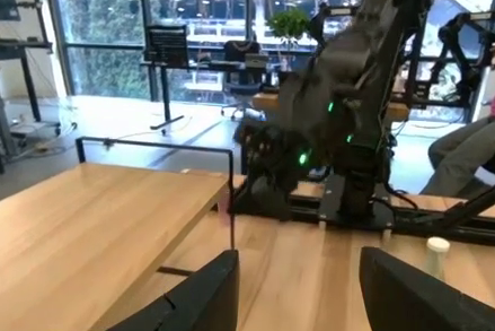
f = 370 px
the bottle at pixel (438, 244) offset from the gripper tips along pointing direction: 13.2 in.
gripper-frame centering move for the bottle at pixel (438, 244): 8.5 in right; 6.4 in down.
